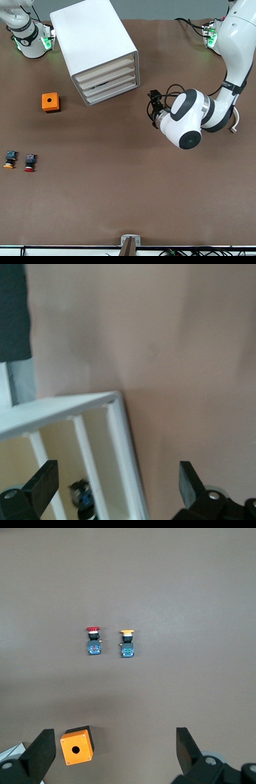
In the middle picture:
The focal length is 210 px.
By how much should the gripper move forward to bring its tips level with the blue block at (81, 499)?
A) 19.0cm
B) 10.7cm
A

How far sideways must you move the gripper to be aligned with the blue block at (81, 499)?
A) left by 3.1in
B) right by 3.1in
A

